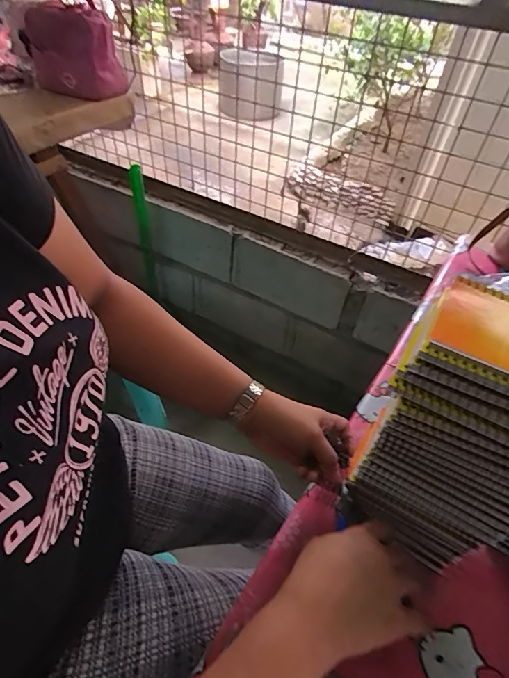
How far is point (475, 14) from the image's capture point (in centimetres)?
71.5

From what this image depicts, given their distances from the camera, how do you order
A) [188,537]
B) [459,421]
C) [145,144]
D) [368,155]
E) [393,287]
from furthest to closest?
1. [145,144]
2. [393,287]
3. [368,155]
4. [188,537]
5. [459,421]

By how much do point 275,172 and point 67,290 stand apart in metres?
0.93

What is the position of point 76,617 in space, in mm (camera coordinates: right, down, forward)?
(-170, 266, 367)

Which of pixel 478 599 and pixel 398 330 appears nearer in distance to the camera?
pixel 478 599

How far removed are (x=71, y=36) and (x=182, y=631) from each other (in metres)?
1.25

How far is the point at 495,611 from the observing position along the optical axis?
410mm

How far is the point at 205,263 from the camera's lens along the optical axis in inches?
54.39

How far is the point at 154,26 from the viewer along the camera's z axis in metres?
1.02

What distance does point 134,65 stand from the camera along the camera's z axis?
110.7cm

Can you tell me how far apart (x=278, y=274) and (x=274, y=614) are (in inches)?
41.02

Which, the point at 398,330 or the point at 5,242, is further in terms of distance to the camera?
the point at 398,330

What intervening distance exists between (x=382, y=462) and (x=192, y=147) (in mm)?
1124

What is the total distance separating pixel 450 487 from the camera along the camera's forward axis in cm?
34.0

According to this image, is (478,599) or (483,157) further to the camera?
(483,157)

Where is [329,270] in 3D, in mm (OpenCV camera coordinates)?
(219, -201, 1159)

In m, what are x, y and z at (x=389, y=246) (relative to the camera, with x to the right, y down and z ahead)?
(0.367, -0.252, 1.081)

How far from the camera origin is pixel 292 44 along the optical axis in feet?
2.95

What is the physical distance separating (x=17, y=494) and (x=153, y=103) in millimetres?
1235

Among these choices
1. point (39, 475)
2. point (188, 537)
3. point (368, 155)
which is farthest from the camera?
point (368, 155)

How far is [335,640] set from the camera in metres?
0.28

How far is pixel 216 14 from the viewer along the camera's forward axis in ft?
3.05

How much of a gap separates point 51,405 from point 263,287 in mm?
1082
